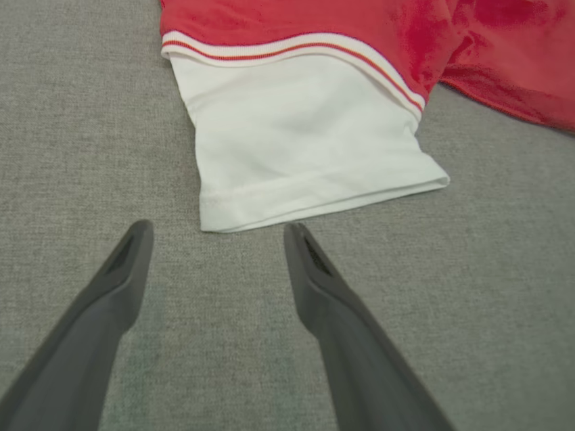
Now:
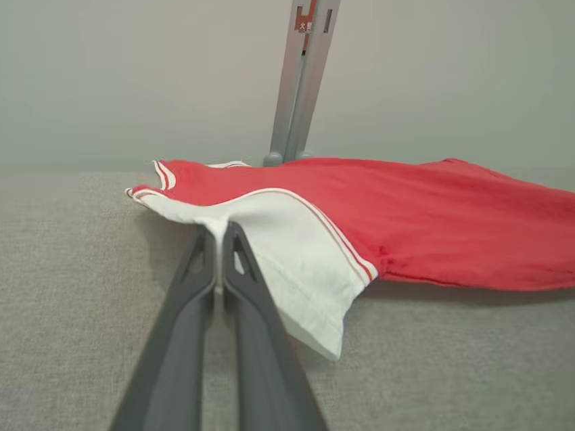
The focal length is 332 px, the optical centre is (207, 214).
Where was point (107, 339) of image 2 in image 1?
[16, 17]
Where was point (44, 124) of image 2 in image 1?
out of view
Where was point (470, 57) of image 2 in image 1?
out of view
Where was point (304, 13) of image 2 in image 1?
out of view
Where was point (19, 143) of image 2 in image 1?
out of view
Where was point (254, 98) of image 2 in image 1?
out of view
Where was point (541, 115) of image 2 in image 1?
out of view
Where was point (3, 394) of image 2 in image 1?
out of view
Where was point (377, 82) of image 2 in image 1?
out of view
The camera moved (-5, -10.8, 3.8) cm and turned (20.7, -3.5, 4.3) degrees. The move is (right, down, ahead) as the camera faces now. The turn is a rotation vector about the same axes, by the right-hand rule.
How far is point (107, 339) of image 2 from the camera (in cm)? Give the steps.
Same point in image 1: (16, 17)
Lens distortion: too large to triangulate
Depth by eye ≈ 19.6 cm
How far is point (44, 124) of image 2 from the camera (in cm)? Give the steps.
Same point in image 1: out of view, so can't triangulate
Depth by eye ≈ 61.4 cm
